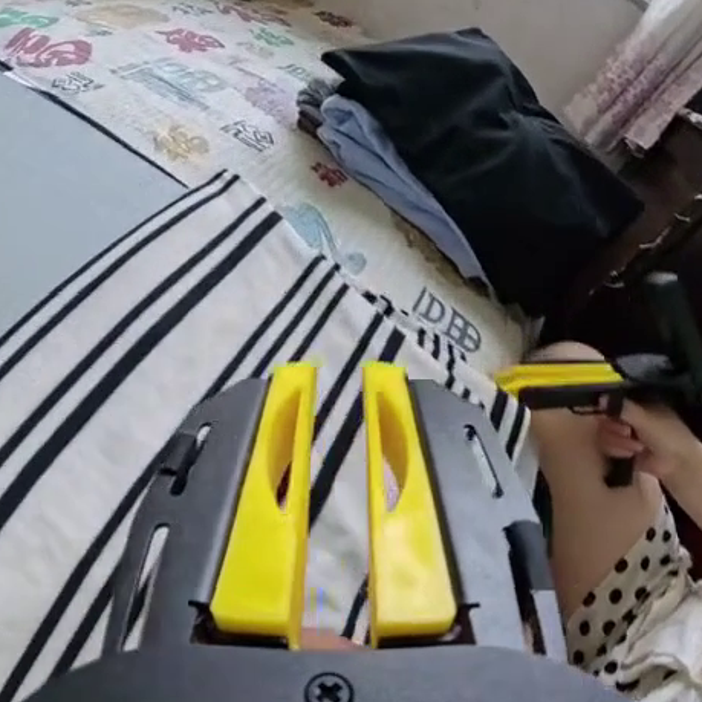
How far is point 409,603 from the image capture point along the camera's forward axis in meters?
0.063

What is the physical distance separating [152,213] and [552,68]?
1.404m

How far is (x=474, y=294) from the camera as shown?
1.968ft

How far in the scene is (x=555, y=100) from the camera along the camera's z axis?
1219mm

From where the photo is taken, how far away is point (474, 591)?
2.51 inches

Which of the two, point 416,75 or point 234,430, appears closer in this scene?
point 234,430

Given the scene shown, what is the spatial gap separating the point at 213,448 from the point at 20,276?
0.348m

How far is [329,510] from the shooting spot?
288 mm

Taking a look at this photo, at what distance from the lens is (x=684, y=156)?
2.525ft

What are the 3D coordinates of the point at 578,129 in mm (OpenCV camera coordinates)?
(678, -656, 1077)

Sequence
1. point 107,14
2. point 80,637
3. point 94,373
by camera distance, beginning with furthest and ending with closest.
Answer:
point 107,14 > point 94,373 > point 80,637

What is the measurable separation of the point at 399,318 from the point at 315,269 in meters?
0.106

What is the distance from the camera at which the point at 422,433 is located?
0.096m

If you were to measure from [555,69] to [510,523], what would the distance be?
5.216ft

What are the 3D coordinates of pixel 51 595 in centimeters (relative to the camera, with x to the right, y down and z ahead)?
(-17.8, 14.5, 19.3)

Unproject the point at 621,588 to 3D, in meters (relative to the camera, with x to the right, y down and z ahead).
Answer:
(0.322, 0.277, 0.403)

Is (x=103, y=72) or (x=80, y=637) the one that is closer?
(x=80, y=637)

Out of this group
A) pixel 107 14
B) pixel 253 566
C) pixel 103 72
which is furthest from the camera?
pixel 107 14

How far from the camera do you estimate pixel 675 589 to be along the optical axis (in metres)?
0.388

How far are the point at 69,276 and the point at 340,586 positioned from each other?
0.333 m

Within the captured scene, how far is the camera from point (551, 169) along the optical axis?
0.583m

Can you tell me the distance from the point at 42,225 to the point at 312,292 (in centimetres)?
28.1

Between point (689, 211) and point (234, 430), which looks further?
point (689, 211)
